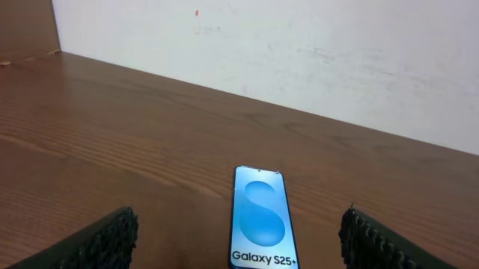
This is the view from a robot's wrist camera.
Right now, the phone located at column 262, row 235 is 8 in from the gripper tips.
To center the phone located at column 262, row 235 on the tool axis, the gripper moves 1 in right and 6 in down.
